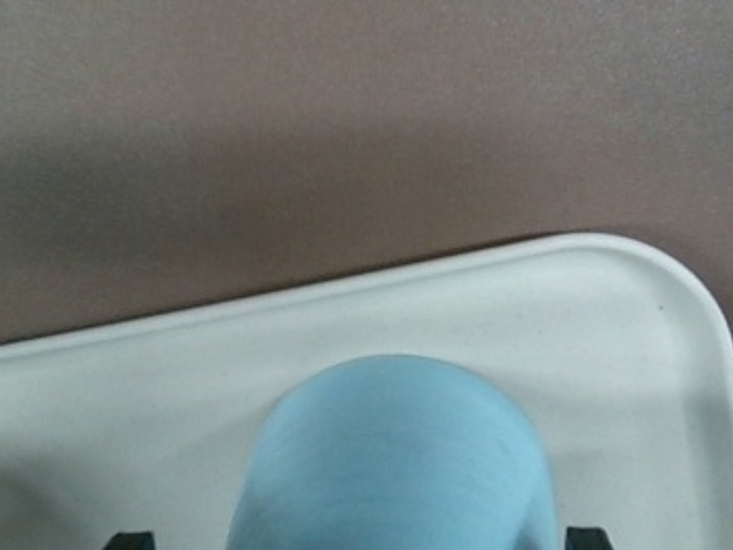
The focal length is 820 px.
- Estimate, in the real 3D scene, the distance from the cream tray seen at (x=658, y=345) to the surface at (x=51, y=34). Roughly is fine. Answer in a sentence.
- It's about 153 millimetres.
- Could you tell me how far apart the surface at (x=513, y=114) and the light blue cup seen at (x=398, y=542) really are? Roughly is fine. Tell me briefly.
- Roughly 97 millimetres in a straight line.
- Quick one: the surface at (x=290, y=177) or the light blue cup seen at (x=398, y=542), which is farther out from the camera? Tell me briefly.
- Looks like the surface at (x=290, y=177).
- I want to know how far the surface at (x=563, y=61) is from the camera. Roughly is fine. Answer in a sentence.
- It's about 174 millimetres away.
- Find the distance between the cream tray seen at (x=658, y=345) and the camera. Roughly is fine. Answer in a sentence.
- The depth is 184 millimetres.
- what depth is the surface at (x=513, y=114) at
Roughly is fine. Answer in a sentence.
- I'd say 177 millimetres.
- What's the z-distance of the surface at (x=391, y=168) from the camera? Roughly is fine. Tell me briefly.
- Looks like 182 millimetres.
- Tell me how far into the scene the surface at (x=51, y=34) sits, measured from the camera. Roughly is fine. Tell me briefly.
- Roughly 180 millimetres.
